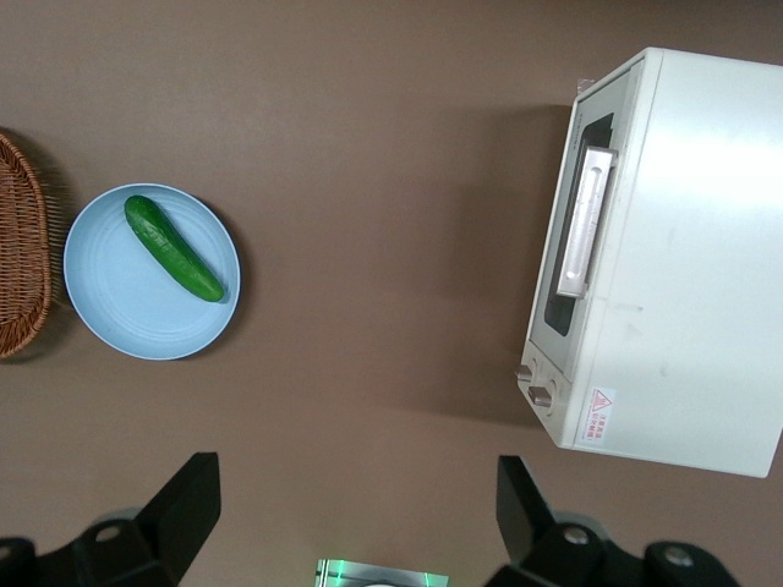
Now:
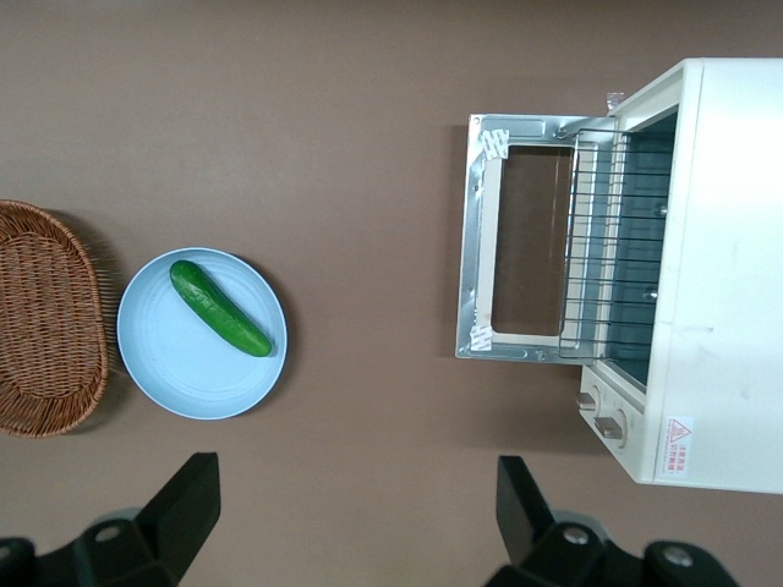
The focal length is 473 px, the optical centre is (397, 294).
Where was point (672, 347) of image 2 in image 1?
[604, 323]
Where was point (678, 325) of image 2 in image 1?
[612, 302]
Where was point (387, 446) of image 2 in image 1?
[330, 402]
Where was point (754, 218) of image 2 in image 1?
[691, 208]
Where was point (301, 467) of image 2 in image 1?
[244, 415]
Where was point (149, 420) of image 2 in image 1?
[92, 355]
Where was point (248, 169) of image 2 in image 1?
[216, 110]
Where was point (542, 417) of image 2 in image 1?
[483, 387]
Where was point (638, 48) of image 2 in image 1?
[613, 38]
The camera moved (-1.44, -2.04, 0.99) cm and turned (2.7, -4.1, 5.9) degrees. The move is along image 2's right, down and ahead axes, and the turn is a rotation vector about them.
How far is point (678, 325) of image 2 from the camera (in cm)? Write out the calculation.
Same point in image 1: (612, 302)
Lens distortion: small
Without the rotation = (612, 302) rotated by (-2.7, 4.1, -5.9) degrees = (655, 300)
Parallax in y = 300 − 325 = -25 px
Pixels from centre = 300 − 294 = 6 px
Depth = (focal length × move down − pixels from centre × move ahead) ÷ parallax = (473 × (-2.04) − 6 × 0.99) ÷ (-25) = (-964.92 − 5.94) ÷ (-25) = -970.86 ÷ (-25) = 38.8 cm
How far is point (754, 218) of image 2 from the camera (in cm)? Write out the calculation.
Same point in image 1: (691, 208)
Lens distortion: small
Without the rotation = (691, 208) rotated by (-2.7, 4.1, -5.9) degrees = (727, 195)
Parallax in x = 727 − 754 = -27 px
Pixels from centre = 727 − 397 = 330 px
Depth = (focal length × move right − pixels from centre × move ahead) ÷ parallax = (473 × (-1.44) − 330 × 0.99) ÷ (-27) = (-681.12 − 326.7) ÷ (-27) = -1007.82 ÷ (-27) = 37.3 cm
